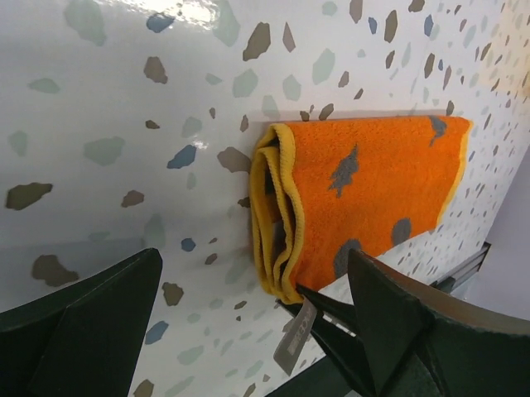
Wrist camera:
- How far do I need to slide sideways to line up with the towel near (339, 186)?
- Close to 5.6cm right.
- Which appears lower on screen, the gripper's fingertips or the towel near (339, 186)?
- The gripper's fingertips are lower in the 2D image.
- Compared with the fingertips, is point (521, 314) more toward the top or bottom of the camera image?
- Point (521, 314) is nearer the bottom of the camera image than the fingertips.
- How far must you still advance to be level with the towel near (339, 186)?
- 7.2cm more.
